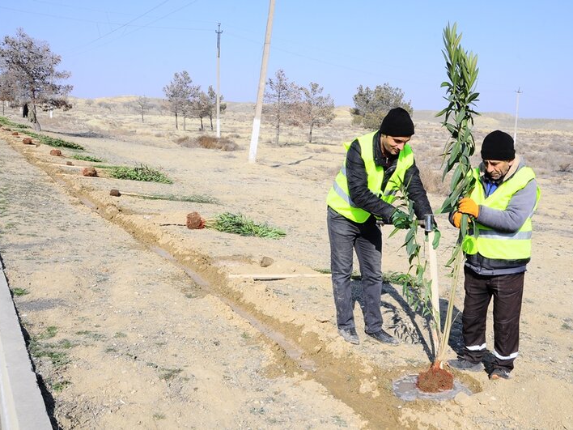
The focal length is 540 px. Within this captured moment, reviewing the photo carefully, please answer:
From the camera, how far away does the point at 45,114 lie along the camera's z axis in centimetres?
6393

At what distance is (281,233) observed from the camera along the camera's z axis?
30.8ft

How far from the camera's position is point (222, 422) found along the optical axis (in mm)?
3428

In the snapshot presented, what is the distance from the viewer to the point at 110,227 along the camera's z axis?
8.73 m

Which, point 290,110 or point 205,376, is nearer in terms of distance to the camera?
point 205,376

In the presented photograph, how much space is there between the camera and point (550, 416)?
348 cm

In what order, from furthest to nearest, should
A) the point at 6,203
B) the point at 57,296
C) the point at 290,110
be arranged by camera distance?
the point at 290,110
the point at 6,203
the point at 57,296

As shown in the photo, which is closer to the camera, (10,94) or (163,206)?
(163,206)

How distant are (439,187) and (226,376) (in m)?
14.9

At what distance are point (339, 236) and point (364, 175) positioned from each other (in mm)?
632

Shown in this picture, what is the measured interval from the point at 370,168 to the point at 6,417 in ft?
9.63

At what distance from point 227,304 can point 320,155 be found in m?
26.6

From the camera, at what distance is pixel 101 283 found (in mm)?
5902

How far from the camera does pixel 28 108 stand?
1120 inches

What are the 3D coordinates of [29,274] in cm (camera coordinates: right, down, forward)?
(-275, 63, 587)

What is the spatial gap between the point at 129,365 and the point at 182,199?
8186 mm

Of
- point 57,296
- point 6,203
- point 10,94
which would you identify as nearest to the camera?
point 57,296

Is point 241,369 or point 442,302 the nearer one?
point 241,369

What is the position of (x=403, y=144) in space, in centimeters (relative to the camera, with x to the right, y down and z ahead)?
(87, -52, 400)

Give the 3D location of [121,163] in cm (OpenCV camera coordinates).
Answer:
(-583, -181, 1935)

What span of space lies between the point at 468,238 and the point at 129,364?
2667 millimetres

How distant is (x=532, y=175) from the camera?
147 inches

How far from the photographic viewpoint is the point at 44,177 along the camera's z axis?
44.2 ft
